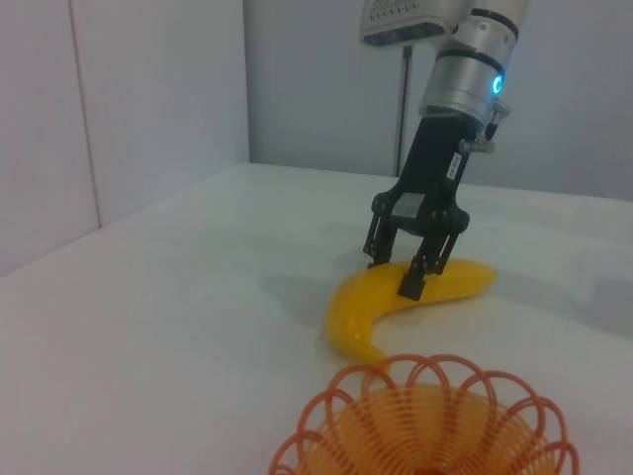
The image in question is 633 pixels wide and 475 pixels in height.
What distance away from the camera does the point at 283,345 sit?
45.5 centimetres

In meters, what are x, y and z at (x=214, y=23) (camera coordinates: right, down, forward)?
(-0.134, -0.305, 0.853)

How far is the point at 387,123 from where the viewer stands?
938 millimetres

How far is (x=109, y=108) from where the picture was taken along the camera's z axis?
667mm

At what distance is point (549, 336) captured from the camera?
1.557 feet

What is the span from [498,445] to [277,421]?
5.15 inches

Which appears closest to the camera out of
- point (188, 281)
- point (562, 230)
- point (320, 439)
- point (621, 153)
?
point (320, 439)

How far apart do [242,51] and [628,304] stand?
664 mm

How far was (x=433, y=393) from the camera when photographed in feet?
1.112

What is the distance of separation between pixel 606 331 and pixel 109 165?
52.5 centimetres

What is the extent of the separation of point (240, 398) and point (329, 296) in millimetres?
164

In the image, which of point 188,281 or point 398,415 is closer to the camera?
point 398,415

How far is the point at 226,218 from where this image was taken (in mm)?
733

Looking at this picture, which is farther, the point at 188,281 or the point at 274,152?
the point at 274,152

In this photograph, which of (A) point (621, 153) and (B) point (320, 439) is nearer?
(B) point (320, 439)

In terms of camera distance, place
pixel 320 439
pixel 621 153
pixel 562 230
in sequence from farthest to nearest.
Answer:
pixel 621 153 → pixel 562 230 → pixel 320 439

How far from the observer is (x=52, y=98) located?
58.9cm

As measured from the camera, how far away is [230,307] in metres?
0.514

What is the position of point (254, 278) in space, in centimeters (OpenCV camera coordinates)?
(-5.2, 3.6, 56.9)

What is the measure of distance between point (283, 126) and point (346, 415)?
0.733m

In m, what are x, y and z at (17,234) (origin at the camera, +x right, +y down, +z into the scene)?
(-0.274, -0.006, 0.570)

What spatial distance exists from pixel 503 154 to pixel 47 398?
2.391 feet

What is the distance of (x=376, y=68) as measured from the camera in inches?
36.01
